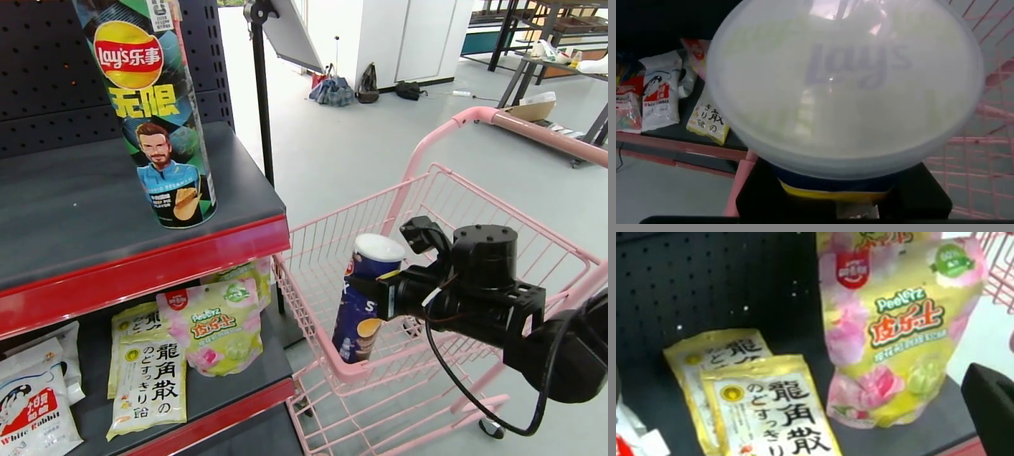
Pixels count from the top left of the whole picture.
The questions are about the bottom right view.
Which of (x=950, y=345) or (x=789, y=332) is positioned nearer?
(x=950, y=345)

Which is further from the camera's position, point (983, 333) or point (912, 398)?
point (983, 333)

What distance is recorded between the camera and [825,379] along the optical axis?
56.5 cm

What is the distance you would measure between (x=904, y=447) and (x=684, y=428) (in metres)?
0.252

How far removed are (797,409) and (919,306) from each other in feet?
0.558

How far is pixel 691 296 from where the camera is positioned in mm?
563

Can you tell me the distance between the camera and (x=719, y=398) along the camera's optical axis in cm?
49.9

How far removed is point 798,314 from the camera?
0.658 meters

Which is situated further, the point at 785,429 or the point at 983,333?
the point at 983,333

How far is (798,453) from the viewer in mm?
462

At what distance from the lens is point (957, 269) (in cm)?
47.1

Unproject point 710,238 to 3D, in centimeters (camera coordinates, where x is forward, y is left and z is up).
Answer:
(53.4, 12.5, 12.4)

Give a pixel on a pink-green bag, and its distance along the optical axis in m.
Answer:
(890,308), 0.458 m

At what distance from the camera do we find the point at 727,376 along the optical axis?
0.531 meters

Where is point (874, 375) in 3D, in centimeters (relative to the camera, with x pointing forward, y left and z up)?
(48.1, -6.1, -3.4)

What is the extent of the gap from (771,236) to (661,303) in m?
0.161

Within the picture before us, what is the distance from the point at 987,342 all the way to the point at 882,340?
122.4 cm

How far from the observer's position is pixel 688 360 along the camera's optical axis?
1.832ft
